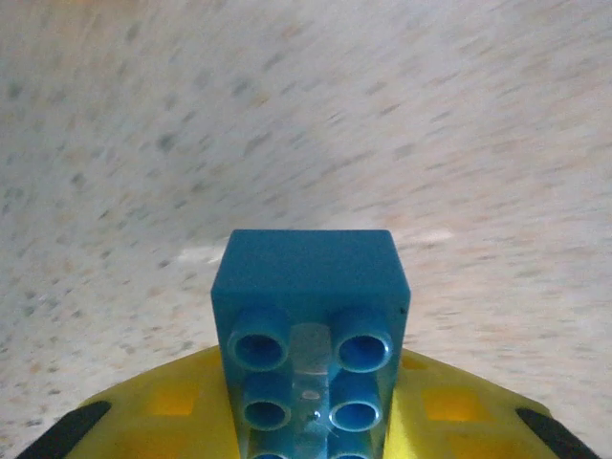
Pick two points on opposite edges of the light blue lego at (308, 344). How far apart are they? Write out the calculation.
True size ≈ 3.2 cm
Endpoints: (220, 344), (401, 344)
Size in the image = 401 − 220 = 181 px
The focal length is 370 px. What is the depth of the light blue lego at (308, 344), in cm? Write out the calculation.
Distance from the camera = focal length × true size ÷ size in the image = 370 × 3.2 ÷ 181 = 6.5 cm
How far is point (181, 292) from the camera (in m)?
0.129
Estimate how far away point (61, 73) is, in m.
0.096
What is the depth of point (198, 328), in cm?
13.6
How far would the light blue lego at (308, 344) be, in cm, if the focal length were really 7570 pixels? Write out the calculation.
Distance from the camera = focal length × true size ÷ size in the image = 7570 × 3.2 ÷ 181 = 133.8 cm
